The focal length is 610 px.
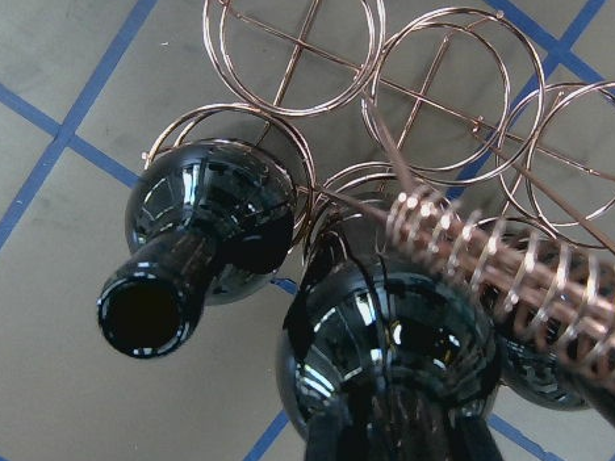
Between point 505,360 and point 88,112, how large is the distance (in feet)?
1.005

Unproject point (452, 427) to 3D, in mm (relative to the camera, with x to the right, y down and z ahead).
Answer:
(36, 49, 148)

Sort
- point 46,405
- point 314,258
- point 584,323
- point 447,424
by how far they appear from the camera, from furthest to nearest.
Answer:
point 46,405
point 314,258
point 447,424
point 584,323

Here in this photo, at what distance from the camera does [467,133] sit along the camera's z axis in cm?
40.7

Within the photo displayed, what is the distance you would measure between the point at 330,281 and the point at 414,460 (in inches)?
3.10

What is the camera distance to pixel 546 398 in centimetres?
27.1

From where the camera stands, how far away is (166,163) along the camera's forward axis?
0.872ft

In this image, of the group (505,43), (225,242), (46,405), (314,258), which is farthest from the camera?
(46,405)

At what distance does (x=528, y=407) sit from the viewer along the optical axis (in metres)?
0.451

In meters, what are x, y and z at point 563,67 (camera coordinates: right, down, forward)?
(0.172, -0.110, 0.396)

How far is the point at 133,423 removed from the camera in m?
0.464

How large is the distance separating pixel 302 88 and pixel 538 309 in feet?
1.048

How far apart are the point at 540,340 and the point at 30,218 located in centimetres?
39.8

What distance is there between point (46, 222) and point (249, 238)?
9.47 inches

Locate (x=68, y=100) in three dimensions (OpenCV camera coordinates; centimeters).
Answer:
(-15.6, -8.6, 41.3)

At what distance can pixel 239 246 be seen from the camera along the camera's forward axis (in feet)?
0.802

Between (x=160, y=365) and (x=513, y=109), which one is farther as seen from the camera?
(x=160, y=365)

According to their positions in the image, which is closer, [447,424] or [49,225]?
[447,424]

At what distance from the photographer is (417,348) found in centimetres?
17.1

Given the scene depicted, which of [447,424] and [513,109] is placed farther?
[513,109]

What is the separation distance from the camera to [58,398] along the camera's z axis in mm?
461

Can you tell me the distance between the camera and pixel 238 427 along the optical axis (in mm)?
462

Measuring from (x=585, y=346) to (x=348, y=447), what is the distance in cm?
6.1
